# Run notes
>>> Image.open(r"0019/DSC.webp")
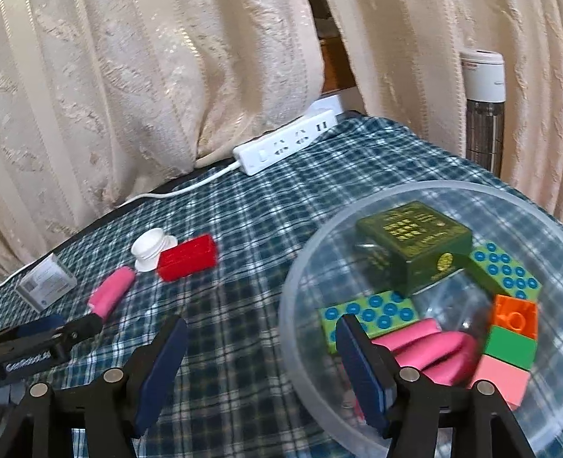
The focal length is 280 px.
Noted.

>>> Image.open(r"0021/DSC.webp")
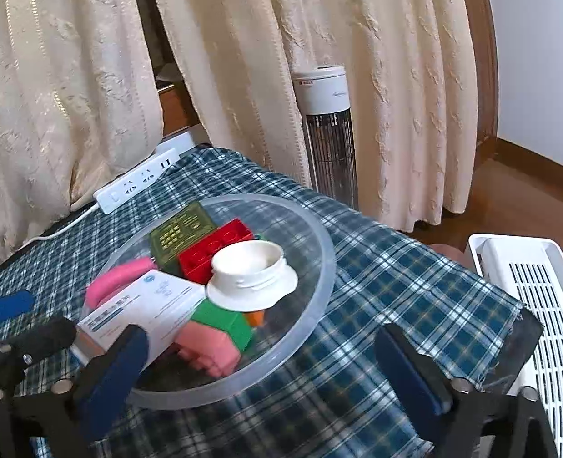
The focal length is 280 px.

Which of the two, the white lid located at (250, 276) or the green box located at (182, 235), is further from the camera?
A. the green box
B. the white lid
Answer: A
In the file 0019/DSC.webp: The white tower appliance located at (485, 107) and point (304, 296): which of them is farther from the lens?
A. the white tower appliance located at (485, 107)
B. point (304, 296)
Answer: A
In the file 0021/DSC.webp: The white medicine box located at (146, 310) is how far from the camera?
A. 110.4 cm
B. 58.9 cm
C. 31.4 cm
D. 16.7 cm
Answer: D
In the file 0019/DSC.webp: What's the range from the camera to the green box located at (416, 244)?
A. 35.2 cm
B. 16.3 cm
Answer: B
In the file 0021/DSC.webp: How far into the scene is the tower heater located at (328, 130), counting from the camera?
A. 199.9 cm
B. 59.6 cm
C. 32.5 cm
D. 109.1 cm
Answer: B
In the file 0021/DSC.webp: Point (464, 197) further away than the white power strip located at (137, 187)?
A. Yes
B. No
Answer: A
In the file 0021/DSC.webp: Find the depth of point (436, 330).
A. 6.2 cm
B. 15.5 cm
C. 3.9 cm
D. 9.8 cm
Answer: B
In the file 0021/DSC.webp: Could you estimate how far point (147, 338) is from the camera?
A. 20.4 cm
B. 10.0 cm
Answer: B
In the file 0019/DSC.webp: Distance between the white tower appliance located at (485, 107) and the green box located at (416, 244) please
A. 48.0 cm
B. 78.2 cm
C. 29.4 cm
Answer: A
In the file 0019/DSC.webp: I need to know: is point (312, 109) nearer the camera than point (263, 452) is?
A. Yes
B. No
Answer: B
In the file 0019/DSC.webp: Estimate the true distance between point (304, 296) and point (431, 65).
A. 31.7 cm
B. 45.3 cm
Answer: B
